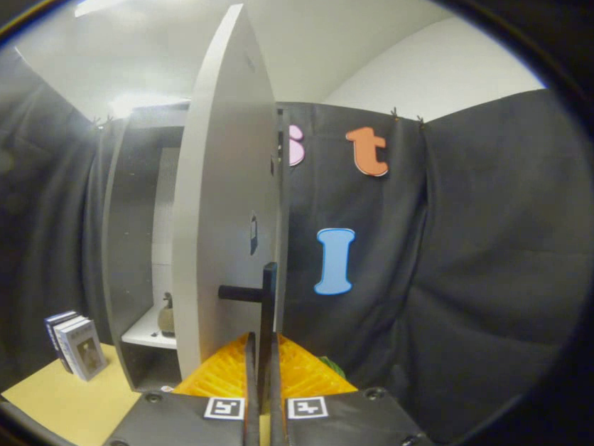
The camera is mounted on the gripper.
- How far back from the lens is the surface at (411, 200)?
- 84.7 centimetres
- Compute the norm of the vector from the surface at (349, 134) to the black cloth wall located at (445, 262).
- 67.7 centimetres
- Compare the depth of the surface at (149, 363) and the black cloth wall located at (445, 262); which is closer to the camera?
- the surface at (149, 363)
